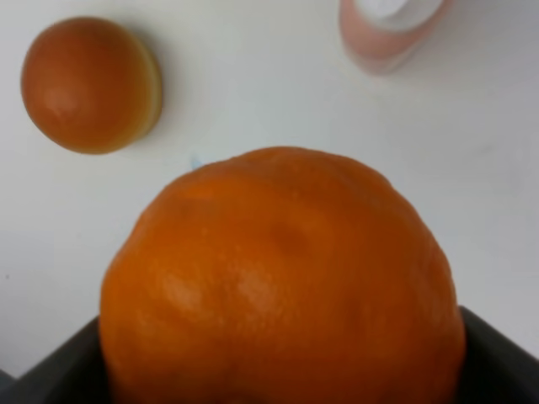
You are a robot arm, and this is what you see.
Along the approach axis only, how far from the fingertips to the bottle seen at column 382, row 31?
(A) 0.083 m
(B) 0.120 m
A
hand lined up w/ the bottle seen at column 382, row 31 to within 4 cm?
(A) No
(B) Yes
A
